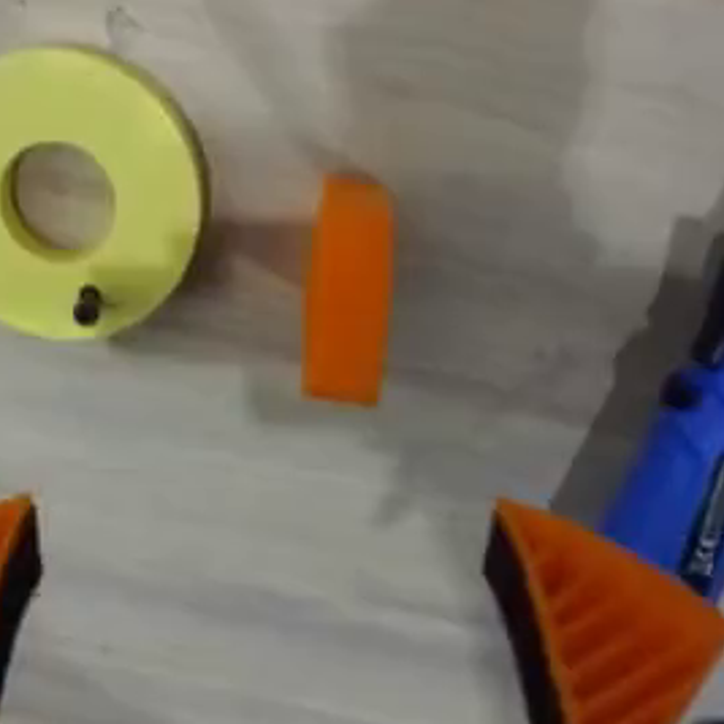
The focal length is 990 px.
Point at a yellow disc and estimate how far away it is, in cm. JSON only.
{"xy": [66, 96], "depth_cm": 29.4}
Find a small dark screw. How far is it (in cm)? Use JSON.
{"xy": [90, 302], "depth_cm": 31.4}
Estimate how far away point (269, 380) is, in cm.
34.6
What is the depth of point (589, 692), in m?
0.133
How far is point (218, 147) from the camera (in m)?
0.312
